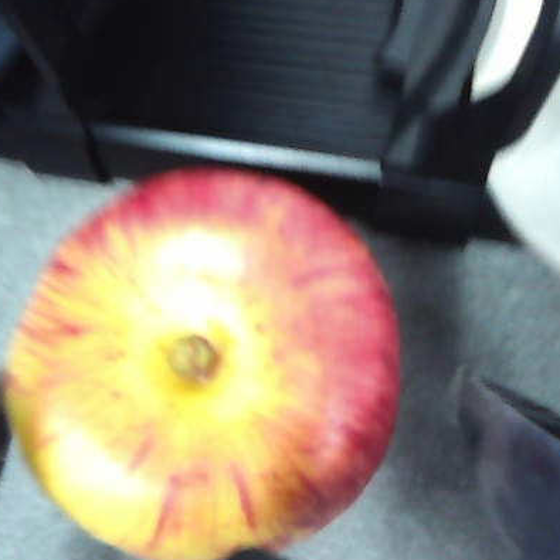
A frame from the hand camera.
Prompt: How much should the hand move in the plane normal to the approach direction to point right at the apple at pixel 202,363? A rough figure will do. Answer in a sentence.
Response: The planar move that aligns the end effector with the apple at pixel 202,363 is 6 millimetres left and 22 millimetres up.

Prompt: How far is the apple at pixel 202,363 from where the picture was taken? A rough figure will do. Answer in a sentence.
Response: The apple at pixel 202,363 has a depth from the camera of 99 millimetres.

